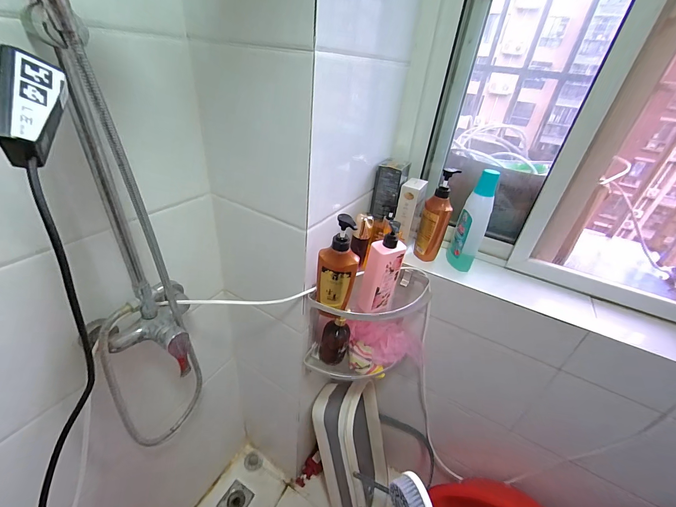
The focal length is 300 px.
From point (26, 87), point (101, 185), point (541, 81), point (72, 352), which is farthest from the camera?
point (541, 81)

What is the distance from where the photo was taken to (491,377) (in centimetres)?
90.7

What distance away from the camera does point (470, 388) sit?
3.151ft

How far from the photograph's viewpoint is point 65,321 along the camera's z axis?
54.8cm

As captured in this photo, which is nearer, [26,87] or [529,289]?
[26,87]

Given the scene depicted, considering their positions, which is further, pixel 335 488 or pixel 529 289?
pixel 335 488

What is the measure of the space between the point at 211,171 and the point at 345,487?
113.4cm

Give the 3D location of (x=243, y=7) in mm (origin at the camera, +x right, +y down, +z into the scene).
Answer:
(-161, -417, 505)

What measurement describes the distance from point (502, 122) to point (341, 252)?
0.969 metres

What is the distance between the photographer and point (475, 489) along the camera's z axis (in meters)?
0.966

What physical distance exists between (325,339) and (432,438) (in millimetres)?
663

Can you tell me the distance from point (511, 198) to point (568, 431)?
663mm

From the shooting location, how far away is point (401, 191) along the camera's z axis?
0.795 meters

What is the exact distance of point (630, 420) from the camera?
0.739m

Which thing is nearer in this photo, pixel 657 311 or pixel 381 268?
pixel 381 268

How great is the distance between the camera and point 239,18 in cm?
51.4

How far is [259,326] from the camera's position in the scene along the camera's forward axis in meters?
1.045

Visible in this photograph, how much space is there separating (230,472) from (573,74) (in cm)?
195.8

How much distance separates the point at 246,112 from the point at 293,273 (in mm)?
397

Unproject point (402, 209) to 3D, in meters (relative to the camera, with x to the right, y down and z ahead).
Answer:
(0.175, -0.118, 0.804)

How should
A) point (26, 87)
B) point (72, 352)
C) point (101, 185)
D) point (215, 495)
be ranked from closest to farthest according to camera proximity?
point (26, 87), point (101, 185), point (72, 352), point (215, 495)

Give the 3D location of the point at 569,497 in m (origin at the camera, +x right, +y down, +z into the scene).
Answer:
(0.720, 0.760, 0.927)

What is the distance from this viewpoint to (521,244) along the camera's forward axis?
0.802 meters
